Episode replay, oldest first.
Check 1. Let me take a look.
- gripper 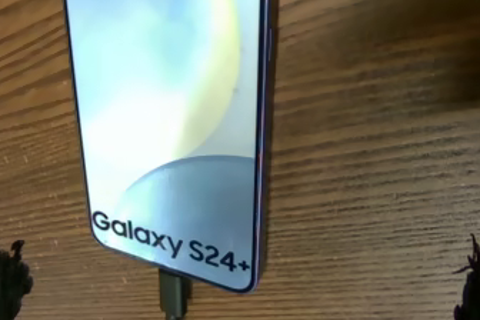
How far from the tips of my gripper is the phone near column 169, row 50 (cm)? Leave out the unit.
7.8

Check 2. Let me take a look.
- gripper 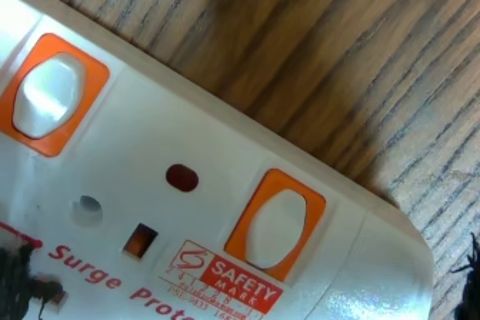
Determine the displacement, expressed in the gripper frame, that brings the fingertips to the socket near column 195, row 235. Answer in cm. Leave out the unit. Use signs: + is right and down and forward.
-1.1, -0.4, 0.8

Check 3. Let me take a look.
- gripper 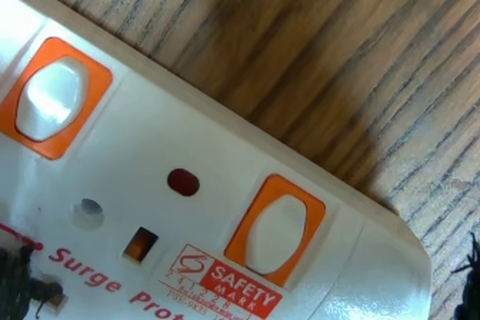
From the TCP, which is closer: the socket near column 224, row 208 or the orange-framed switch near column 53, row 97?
socket

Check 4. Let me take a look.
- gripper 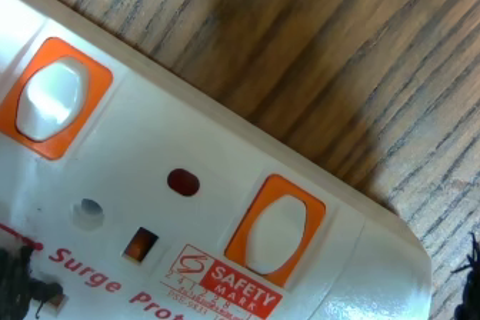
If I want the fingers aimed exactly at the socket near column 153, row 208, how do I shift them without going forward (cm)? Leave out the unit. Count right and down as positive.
-2.0, -1.0

